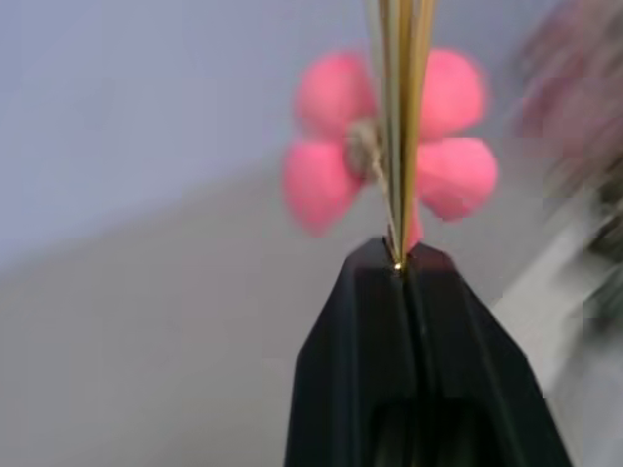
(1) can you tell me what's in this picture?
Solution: a black gripper is closed around some thin golden stems, with a bright pink flower shape behind them and a blurry pale background with some pinkish stuff off to the right.
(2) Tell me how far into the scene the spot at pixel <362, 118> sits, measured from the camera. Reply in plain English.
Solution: Around 10.0 centimeters.
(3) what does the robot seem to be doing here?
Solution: it seems to be handling a fake flower by its stems.
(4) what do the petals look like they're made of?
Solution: they look like smooth plastic or something similar.
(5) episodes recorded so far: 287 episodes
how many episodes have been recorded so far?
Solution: 287 episodes
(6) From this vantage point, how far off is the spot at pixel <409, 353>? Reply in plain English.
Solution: 6.6 centimeters from the camera.
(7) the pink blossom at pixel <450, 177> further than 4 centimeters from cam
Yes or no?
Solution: Yes
